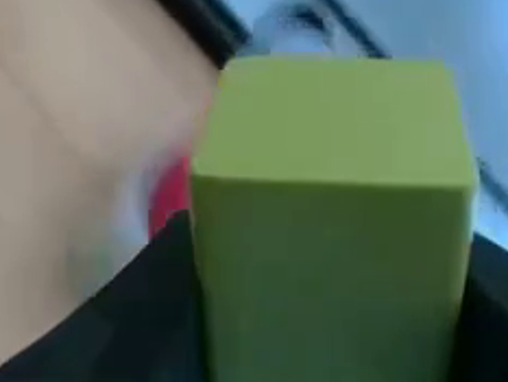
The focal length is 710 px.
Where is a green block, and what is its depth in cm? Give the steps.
Position in the image: (332, 156)
Endpoints: (203, 290), (461, 290)
Span in the image = 461 − 203 = 258 px
True span ≈ 2.9 cm
Distance = focal length × true span / span in the image = 710 × 2.9 / 258 = 8.0 cm
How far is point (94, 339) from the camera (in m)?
0.066
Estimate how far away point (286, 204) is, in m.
0.075
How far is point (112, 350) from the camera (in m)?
0.064
